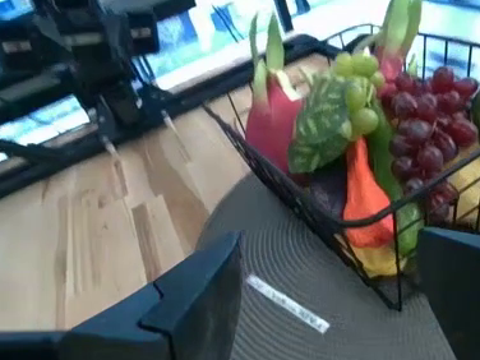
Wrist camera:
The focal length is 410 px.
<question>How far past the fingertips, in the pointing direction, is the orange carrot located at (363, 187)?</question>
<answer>Approximately 17.8 centimetres.</answer>
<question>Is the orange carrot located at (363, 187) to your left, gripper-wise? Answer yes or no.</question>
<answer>No</answer>
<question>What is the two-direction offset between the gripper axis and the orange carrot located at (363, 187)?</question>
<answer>Right by 3.8 centimetres / down by 5.6 centimetres.</answer>
